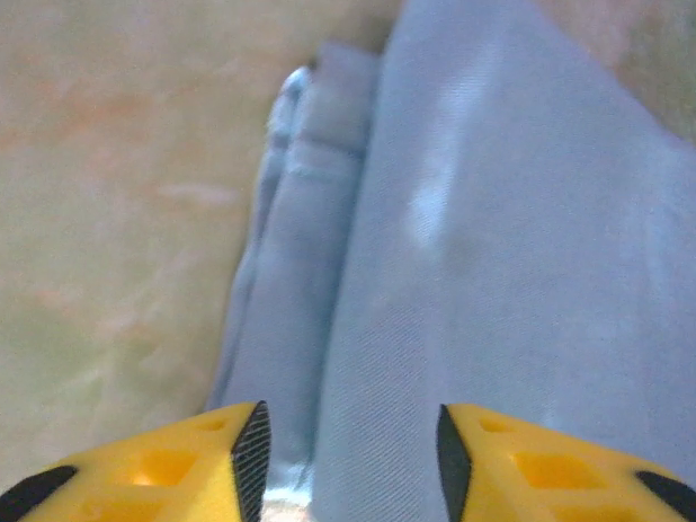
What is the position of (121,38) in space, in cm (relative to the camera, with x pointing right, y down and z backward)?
(-8.2, -8.0, -15.9)

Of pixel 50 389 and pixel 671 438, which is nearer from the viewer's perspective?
pixel 50 389

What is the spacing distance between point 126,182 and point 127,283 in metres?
0.04

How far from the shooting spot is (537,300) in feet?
0.75

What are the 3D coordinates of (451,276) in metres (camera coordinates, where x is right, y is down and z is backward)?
(0.046, 0.007, -0.199)

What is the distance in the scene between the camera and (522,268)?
0.736ft

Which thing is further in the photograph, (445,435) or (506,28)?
(506,28)

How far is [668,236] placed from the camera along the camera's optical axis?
276mm

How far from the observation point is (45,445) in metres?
0.15

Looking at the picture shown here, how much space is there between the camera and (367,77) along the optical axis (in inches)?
7.64

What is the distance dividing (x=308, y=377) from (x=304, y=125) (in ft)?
0.34

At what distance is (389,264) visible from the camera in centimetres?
18.3

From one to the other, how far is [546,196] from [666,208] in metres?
0.10

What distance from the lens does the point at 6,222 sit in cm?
14.2

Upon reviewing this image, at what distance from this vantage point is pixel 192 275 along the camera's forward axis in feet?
0.57

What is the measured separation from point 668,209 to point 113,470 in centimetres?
32.3

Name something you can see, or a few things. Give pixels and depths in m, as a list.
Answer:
- cloth [494,271]: 0.215 m

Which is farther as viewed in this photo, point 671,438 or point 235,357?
point 671,438
